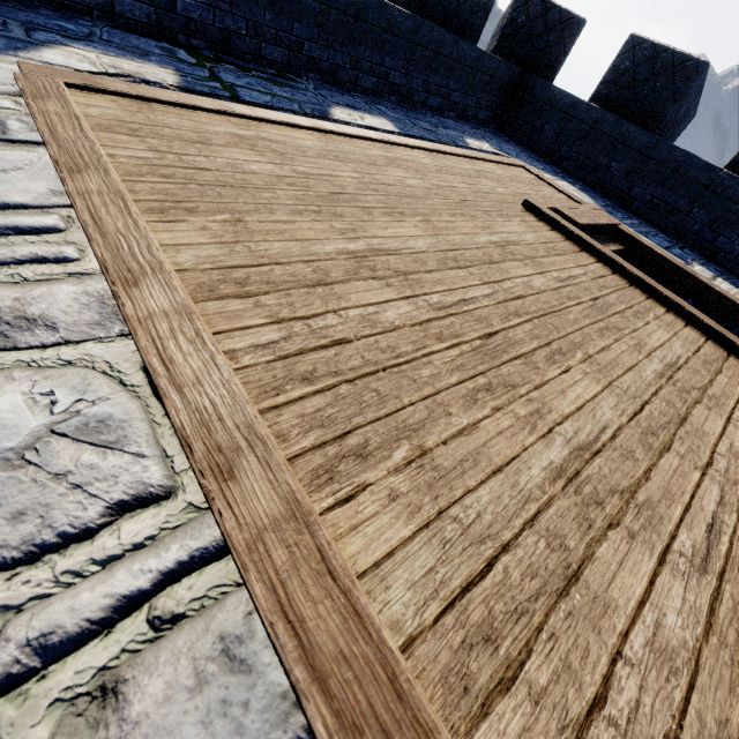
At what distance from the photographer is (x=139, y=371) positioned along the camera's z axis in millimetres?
1133

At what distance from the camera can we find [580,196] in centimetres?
574

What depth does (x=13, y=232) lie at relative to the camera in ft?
4.40

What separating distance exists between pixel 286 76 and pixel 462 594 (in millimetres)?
5627

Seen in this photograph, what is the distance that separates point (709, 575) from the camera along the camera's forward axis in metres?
1.35

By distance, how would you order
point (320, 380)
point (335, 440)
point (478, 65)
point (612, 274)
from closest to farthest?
point (335, 440)
point (320, 380)
point (612, 274)
point (478, 65)

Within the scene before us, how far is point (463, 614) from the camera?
973 mm

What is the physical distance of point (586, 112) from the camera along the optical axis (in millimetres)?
6445

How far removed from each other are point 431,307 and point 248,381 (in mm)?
1102

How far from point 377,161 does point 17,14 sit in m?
2.97

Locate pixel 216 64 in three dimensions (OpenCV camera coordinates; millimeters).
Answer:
(-1588, -3169, 3834)

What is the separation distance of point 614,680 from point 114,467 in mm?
1426

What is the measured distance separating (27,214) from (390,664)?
1.95m

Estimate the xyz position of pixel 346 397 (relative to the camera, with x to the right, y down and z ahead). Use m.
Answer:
(-0.08, 0.10, 1.35)

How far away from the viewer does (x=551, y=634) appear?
1.01 meters

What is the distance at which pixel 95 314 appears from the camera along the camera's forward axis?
1.22 metres

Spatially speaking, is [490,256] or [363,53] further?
[363,53]

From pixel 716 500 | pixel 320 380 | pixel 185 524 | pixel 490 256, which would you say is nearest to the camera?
pixel 185 524

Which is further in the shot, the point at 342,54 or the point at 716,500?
the point at 342,54

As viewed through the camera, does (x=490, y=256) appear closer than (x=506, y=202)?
Yes

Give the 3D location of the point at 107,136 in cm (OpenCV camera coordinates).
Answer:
(-145, -129, 205)

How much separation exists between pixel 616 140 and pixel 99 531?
8351mm

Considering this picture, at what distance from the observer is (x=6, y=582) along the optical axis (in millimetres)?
724
